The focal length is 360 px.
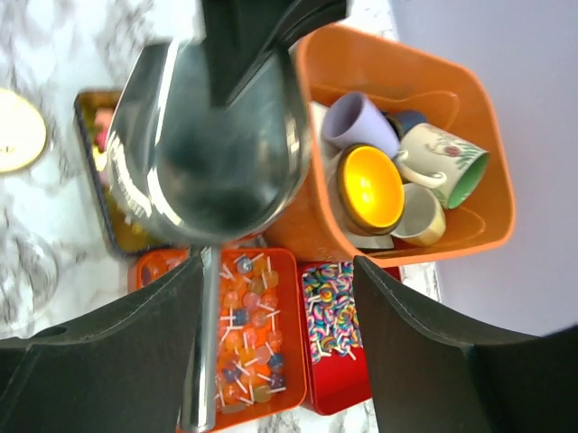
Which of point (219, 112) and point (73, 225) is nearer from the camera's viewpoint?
point (219, 112)

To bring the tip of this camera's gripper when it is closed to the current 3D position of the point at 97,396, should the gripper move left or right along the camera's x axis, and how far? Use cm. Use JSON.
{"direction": "left", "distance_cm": 3.2}

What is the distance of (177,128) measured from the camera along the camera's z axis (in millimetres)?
231

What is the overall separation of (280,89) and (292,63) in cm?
1.9

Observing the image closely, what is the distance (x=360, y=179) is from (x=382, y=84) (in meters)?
0.160

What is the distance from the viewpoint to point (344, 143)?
49.6 cm

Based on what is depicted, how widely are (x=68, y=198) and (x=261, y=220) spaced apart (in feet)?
0.882

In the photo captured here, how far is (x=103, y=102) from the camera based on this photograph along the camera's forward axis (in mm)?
375

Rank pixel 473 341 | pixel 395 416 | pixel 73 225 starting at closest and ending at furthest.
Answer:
pixel 473 341 < pixel 395 416 < pixel 73 225

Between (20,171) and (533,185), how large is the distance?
679mm

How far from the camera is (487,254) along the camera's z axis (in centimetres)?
61.0

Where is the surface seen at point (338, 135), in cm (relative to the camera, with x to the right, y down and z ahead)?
(6.6, -11.7, 50.4)

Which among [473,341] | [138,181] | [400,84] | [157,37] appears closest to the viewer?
[473,341]

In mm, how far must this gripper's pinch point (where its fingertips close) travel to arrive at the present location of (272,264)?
324

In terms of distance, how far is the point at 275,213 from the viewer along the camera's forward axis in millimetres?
214

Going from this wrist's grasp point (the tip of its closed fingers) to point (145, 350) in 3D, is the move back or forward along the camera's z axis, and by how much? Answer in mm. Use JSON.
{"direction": "back", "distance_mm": 59}

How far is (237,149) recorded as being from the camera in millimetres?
233

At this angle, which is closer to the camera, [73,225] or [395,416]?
[395,416]

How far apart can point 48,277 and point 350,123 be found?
0.410 m

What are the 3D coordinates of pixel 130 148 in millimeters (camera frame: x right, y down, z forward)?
(-93, -40, 203)

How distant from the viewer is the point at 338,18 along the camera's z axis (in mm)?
260

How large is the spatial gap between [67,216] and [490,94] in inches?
25.87

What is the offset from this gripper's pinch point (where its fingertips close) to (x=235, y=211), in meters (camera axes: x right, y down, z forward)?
(-0.028, -0.024, 0.066)

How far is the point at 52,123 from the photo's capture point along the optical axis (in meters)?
0.373

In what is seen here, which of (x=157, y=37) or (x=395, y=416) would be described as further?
(x=157, y=37)

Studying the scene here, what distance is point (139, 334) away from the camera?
0.285 ft

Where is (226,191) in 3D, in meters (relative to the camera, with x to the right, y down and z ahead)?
(-0.041, -0.017, 0.224)
